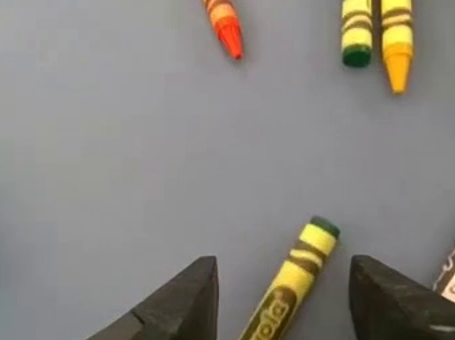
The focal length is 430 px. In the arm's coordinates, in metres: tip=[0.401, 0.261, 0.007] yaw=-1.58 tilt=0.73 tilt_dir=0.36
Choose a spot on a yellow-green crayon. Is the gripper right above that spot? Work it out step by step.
Yellow-green crayon: pixel (266, 326)
Spot straight below the gripper: (288, 277)
Offset right in the image: about -0.006 m
Offset up in the image: about -0.012 m
Image right, in the arm's axes = (cos(yaw), sin(yaw)) = (cos(-1.58), sin(-1.58)) = (-0.009, -1.000)
Image up, in the arm's axes = (-sin(yaw), cos(yaw)) = (1.000, -0.009)
Move = offset right * image right + offset up * image up = -0.006 * (-0.009, -1.000) + (-0.012) * (1.000, -0.009) = (-0.012, 0.006) m
Target = tip + move = (0.401, 0.261) + (-0.012, 0.006) = (0.389, 0.267) m
Distance to move = sqrt((-0.012)^2 + 0.006^2) = 0.013 m
Lined up (within 0.02 m)? 0.013 < 0.02, so yes
